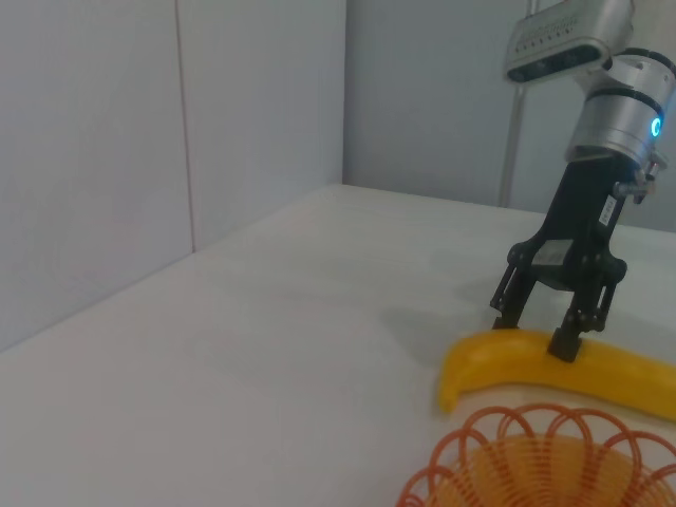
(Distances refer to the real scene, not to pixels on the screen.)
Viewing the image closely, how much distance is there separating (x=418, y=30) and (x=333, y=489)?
704mm

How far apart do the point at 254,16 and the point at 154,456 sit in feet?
1.629

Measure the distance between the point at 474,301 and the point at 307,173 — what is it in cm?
37.4

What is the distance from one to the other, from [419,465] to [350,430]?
2.01 inches

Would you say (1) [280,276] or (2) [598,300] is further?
(1) [280,276]

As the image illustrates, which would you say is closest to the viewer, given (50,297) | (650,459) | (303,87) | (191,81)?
(650,459)

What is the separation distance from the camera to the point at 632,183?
44.2 cm

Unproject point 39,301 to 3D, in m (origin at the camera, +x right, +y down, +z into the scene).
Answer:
(-0.229, 0.035, 0.510)

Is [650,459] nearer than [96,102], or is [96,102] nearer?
[650,459]

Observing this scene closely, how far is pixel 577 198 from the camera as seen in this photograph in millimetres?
450

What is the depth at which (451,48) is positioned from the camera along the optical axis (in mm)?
883

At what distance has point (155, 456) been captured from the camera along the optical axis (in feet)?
1.257

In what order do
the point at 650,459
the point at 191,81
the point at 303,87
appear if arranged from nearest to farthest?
1. the point at 650,459
2. the point at 191,81
3. the point at 303,87

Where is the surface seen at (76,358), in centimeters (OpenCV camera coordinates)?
(-19.0, 7.7, 48.6)

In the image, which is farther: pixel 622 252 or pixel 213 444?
pixel 622 252

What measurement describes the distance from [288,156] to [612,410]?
51.8 cm

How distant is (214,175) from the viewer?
27.09 inches

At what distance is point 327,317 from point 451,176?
0.461m

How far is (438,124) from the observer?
92.4 centimetres

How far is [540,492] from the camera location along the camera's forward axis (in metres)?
0.340

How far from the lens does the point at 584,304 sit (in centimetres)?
42.8

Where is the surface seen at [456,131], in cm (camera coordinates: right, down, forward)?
(17.9, -17.8, 91.7)

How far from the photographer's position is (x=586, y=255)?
427 mm
